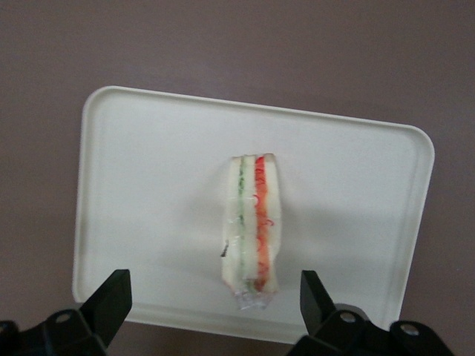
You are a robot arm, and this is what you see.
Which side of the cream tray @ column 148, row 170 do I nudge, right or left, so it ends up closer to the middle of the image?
left

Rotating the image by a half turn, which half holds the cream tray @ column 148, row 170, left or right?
right

